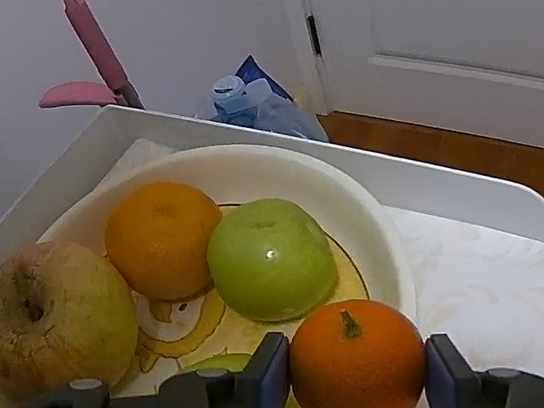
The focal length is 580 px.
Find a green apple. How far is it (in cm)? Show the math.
Location: (269, 256)
Edges: (252, 202), (288, 319)
Size in the image = √((288 - 252)² + (319 - 202)²) = 122 px
Real size ≈ 5.1 cm
Distance from the camera = focal length × real size / size in the image = 580 × 5.1 / 122 = 24.2 cm
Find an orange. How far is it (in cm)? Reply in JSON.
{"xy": [158, 232], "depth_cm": 24.5}
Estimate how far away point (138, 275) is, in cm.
24.5
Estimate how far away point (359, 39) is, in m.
1.34
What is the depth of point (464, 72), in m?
1.29
